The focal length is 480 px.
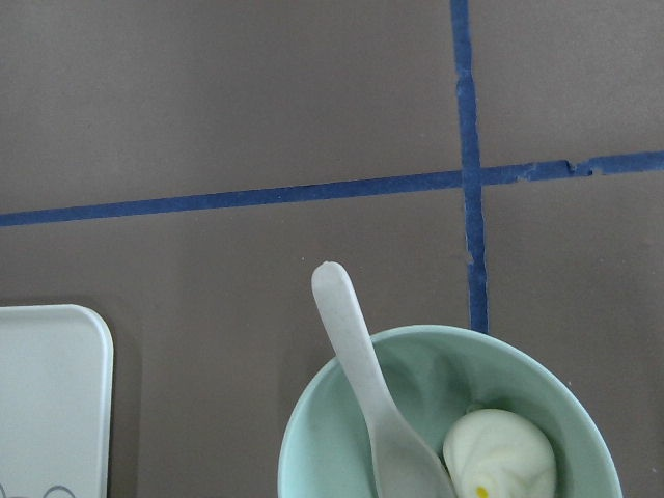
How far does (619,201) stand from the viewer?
0.239 meters

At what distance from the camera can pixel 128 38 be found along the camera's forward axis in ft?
1.155

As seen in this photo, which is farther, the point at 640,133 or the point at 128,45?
the point at 128,45

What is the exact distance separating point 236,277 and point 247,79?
13.1 cm

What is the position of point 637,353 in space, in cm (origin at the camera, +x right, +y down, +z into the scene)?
(14.5, 5.1, 22.8)

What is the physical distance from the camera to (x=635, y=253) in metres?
0.234

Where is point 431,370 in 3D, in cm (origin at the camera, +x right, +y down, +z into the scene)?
(4.6, 5.9, 22.8)

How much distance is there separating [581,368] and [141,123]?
0.312m

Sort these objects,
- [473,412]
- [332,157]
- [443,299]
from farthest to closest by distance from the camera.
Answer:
[332,157] > [443,299] > [473,412]

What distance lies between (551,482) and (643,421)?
0.197ft

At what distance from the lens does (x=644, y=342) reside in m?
0.228

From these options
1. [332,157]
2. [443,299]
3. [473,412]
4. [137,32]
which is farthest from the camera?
[137,32]

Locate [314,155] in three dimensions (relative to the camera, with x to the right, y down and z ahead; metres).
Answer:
(-0.011, -0.056, 0.293)

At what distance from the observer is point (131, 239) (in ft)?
1.067

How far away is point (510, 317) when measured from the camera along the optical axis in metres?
0.247

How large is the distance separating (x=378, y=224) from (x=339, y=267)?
0.033m

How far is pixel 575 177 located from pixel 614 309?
69 mm

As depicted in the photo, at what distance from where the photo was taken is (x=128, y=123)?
34.0 cm

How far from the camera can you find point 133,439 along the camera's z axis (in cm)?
30.2

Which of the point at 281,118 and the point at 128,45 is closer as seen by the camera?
the point at 281,118

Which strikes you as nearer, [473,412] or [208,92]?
[473,412]

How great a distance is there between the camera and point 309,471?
225mm

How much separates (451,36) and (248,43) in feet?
0.435
